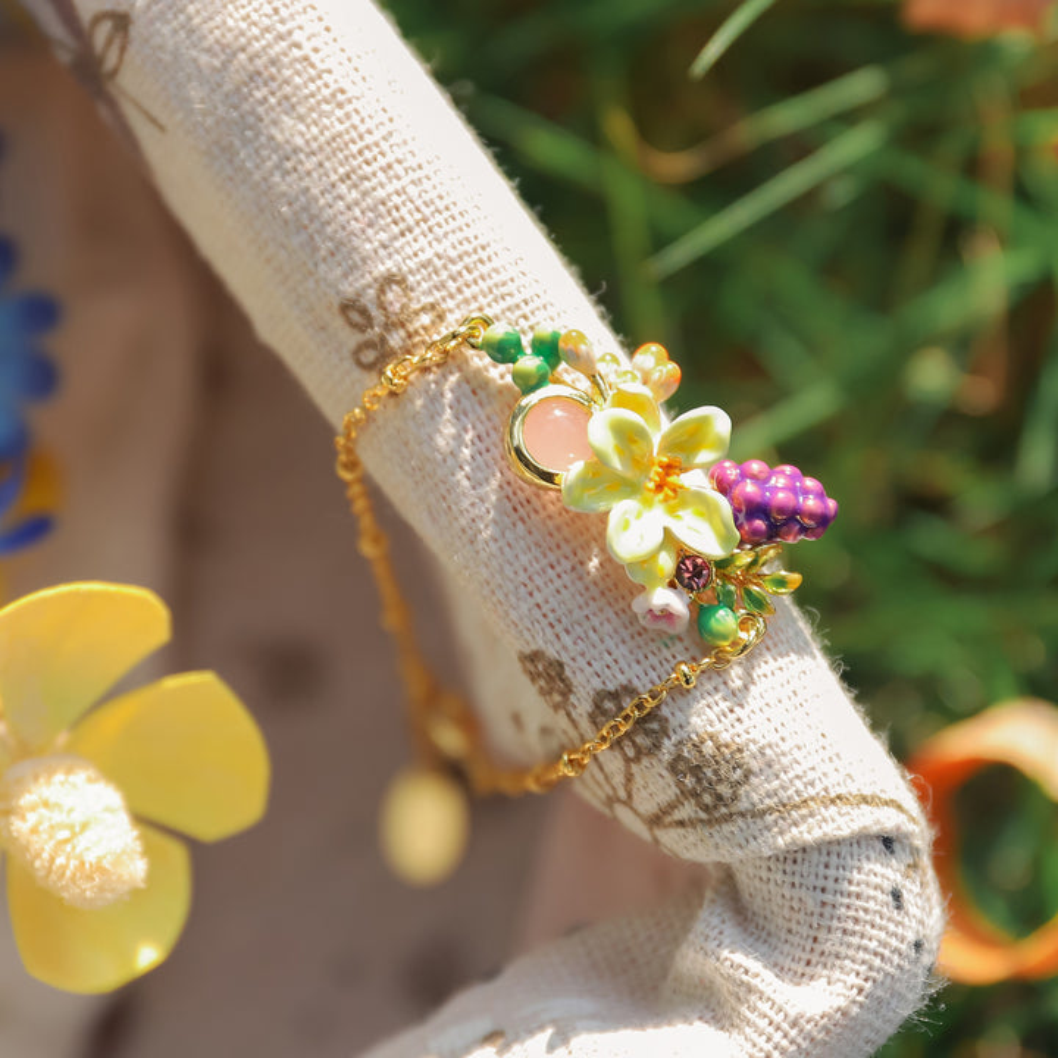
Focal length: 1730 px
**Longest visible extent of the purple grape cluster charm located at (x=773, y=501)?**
My estimate is 12 millimetres.

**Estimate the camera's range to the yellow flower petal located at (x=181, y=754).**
The yellow flower petal located at (x=181, y=754) sits about 180 millimetres away.

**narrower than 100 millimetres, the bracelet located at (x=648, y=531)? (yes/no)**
Yes.

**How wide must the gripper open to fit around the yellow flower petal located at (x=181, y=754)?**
The yellow flower petal located at (x=181, y=754): about 16 millimetres.

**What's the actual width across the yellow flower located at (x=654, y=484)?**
Approximately 18 millimetres.

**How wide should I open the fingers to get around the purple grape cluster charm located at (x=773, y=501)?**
Approximately 8 millimetres.

